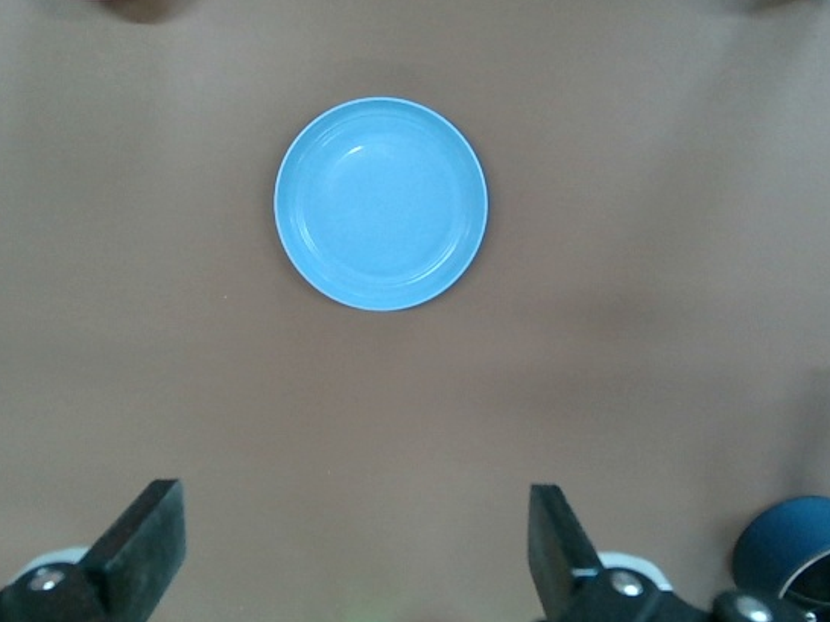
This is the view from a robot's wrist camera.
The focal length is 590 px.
Which vertical way does the arm shift, in its camera's picture, to aim straight at the blue plate at pixel 382,193?
=> up
Is the gripper going to be short of the blue plate at pixel 382,193 even after moving 0.2 m in the direction it points? True or false?
=> true
